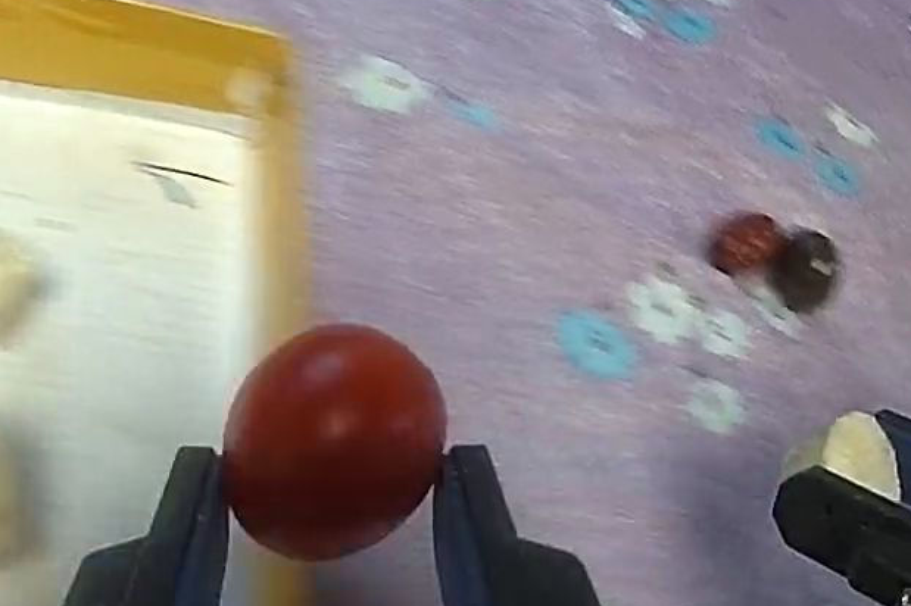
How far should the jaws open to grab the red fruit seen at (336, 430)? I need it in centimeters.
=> approx. 3.2 cm
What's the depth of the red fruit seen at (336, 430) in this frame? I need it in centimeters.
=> approx. 10.9 cm
